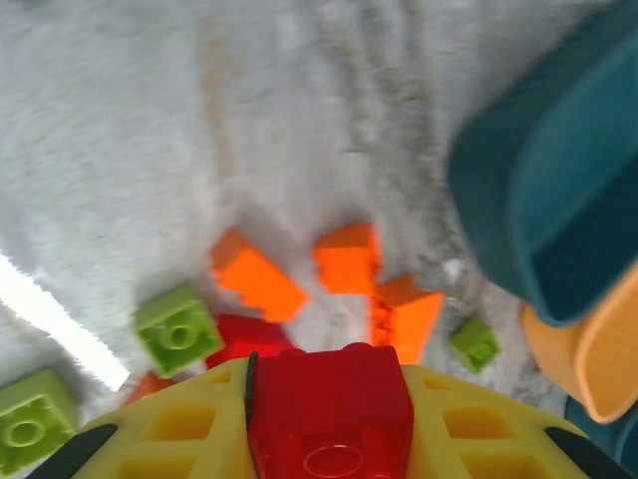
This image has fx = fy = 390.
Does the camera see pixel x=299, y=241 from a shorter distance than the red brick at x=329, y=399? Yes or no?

No

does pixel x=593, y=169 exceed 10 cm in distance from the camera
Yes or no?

Yes

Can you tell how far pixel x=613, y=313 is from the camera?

42.1 cm

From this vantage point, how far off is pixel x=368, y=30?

20.9 cm

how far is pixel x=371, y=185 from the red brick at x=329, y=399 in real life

18.5 cm

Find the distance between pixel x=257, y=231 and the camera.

21.5 cm

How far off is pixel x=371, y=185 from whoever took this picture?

24.0 cm

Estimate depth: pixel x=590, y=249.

30.8 cm

